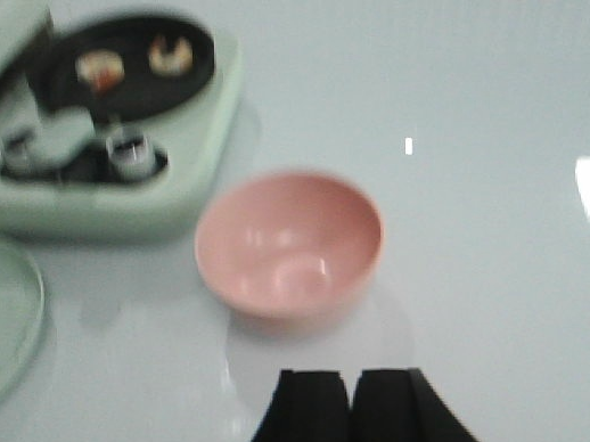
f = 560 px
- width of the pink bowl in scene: 0.129 meters
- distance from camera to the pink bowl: 0.451 meters
